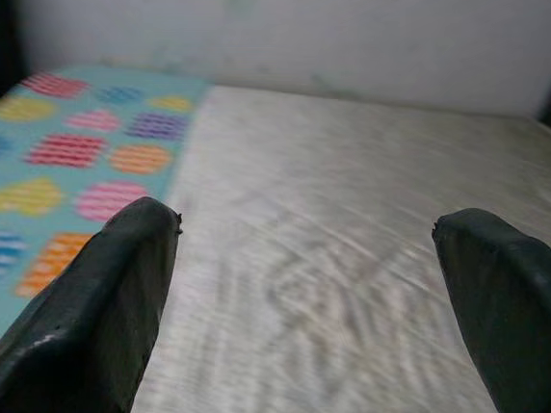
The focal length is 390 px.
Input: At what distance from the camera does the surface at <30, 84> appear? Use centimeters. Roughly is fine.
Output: 111 centimeters
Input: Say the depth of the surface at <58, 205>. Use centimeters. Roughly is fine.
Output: 72 centimeters
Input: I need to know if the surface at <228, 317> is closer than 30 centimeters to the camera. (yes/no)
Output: no
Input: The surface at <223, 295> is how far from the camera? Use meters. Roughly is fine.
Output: 0.59 meters
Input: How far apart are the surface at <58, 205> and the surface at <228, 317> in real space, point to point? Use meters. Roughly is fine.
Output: 0.40 meters
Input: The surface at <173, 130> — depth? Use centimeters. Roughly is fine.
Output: 102 centimeters
